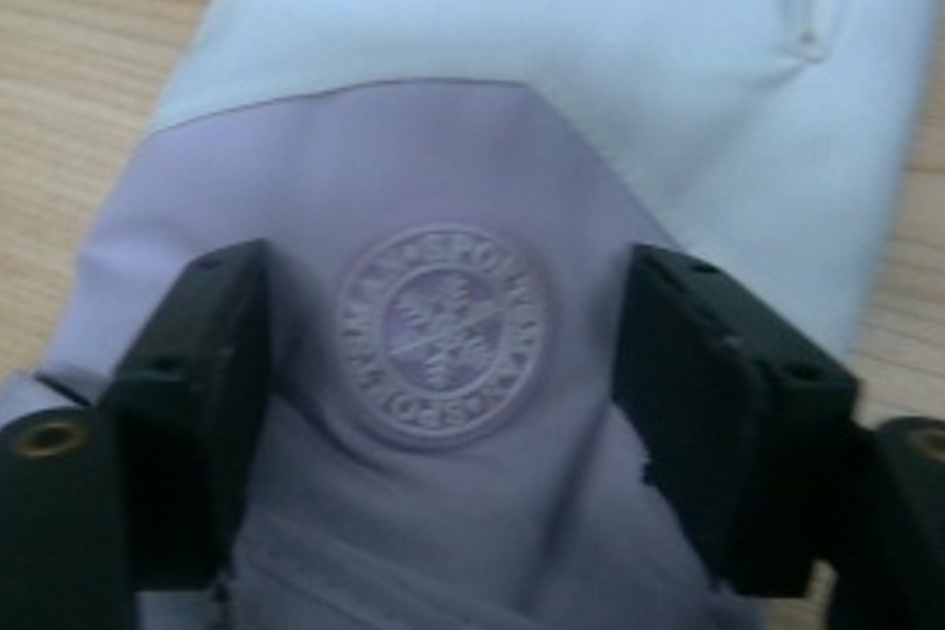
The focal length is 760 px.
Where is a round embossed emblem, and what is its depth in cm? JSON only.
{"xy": [439, 330], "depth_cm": 9.9}
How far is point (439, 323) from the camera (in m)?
0.099
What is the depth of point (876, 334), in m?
0.114
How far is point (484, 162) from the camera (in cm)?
10.4
